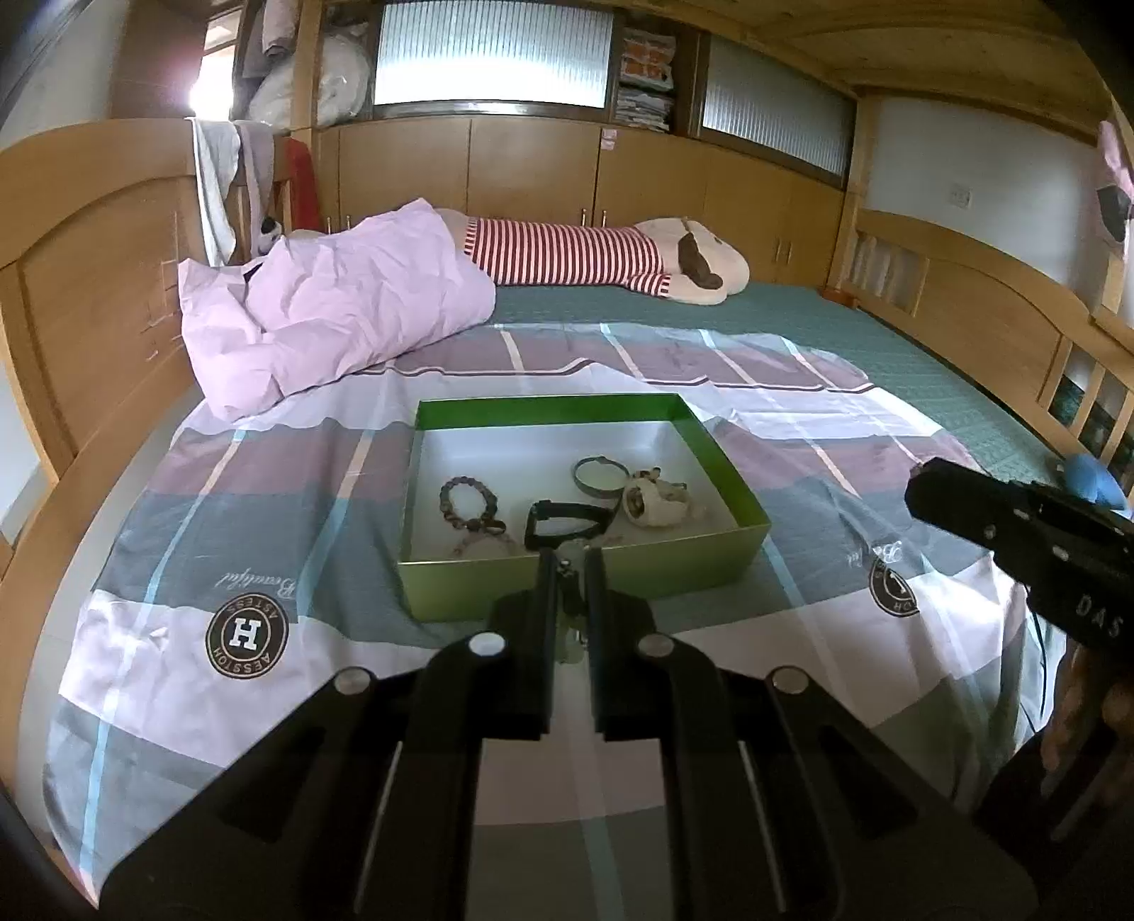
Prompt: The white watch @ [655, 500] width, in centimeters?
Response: 6.5

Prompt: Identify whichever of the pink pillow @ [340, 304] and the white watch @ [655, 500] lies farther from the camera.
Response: pink pillow

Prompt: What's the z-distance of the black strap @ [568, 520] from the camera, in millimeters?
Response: 386

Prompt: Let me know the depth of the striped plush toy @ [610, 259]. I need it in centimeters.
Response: 103.6

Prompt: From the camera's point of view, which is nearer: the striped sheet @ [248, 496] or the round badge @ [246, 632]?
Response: round badge

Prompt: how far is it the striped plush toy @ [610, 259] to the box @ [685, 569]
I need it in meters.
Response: 0.925

